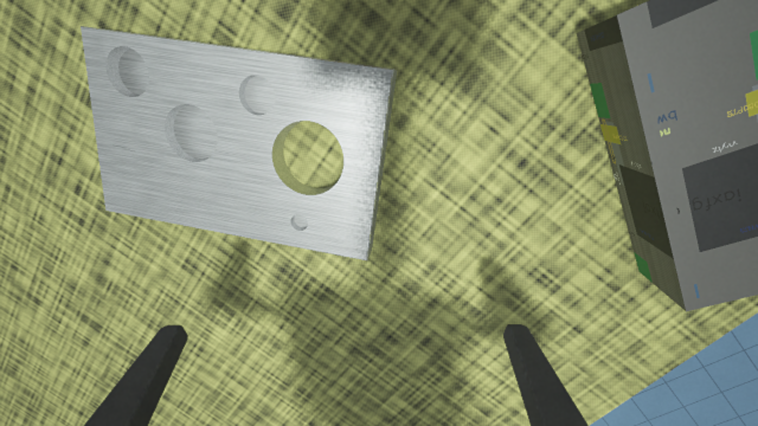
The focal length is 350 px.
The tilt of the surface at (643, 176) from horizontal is 90°.
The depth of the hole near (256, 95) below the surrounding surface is 4 mm.
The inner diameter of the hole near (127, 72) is 19 mm.
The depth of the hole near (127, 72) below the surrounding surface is 6 mm.
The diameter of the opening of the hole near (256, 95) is 15 mm.
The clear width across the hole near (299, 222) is 8 mm.
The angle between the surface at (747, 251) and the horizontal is 0°.
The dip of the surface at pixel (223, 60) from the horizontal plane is 0°.
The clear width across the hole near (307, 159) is 30 mm.
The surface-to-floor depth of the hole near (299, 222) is 4 mm.
